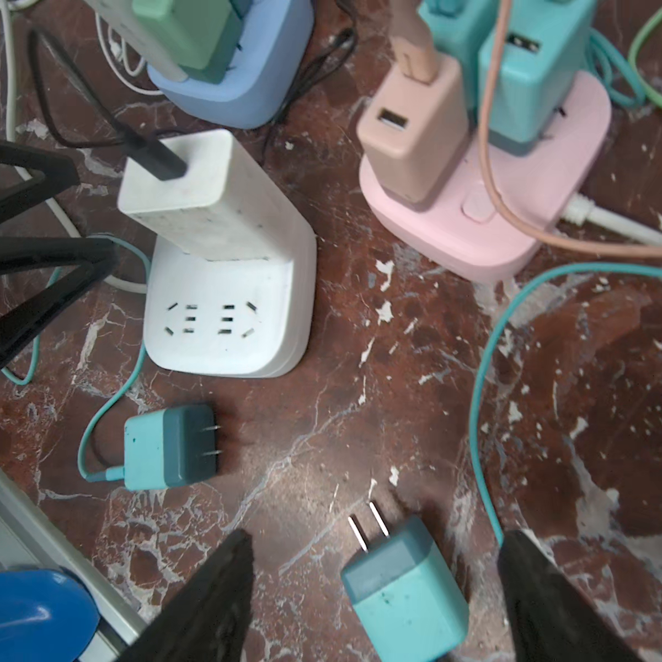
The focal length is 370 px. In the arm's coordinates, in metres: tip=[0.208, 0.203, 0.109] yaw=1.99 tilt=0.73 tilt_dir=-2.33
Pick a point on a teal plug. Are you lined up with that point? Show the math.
Teal plug: pixel (409, 603)
Going straight down, the gripper lands at: (432, 480)
Gap right in the picture ≈ -0.007 m
Gap up in the picture ≈ -0.043 m
Picture right, in the arm's axes = (cos(yaw), sin(yaw)) = (cos(1.99), sin(1.99)) = (-0.407, 0.913)
Picture up, in the arm's axes = (-sin(yaw), cos(yaw)) = (-0.913, -0.407)
Move = gap right × picture right + gap up × picture up = -0.007 × (-0.407, 0.913) + (-0.043) × (-0.913, -0.407) = (0.042, 0.011) m
New position = tip + move = (0.208, 0.203) + (0.042, 0.011) = (0.250, 0.214) m
Distance to move = √(0.042² + 0.011²) = 0.043 m
Lined up (within 0.02 m)? 0.043 ≥ 0.02, so no
